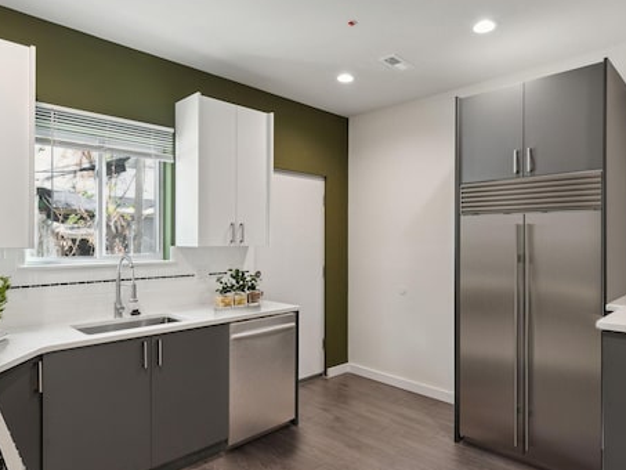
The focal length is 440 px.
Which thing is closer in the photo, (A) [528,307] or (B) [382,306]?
(A) [528,307]

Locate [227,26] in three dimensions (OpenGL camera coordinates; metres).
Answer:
(-0.54, 1.33, -2.87)

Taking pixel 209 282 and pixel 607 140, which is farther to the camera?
pixel 209 282

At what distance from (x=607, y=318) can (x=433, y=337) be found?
2.19 meters

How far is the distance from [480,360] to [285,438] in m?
1.51

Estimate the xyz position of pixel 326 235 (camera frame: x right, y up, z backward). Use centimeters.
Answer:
(15, -1, -465)

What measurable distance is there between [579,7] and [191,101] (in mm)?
2567

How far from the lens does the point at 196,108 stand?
320 centimetres

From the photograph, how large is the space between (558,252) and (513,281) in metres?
0.34

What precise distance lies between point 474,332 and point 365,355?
1811 mm

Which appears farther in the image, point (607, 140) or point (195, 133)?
point (195, 133)

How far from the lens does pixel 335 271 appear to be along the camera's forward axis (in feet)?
15.5

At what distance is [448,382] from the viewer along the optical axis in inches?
155

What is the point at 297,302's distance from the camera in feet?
14.4

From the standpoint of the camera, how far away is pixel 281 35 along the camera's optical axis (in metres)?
2.96

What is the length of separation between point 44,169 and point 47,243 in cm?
48

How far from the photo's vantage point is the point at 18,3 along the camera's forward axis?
264cm

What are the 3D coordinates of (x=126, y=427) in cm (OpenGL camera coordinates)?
(-105, -109, -258)

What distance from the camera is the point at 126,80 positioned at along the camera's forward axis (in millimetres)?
3190

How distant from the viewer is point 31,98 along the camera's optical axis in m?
2.40

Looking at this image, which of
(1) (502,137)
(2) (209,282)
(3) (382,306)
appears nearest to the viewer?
(1) (502,137)

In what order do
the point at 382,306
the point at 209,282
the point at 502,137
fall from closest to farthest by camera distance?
the point at 502,137
the point at 209,282
the point at 382,306

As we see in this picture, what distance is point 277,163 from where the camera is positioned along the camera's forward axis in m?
4.16
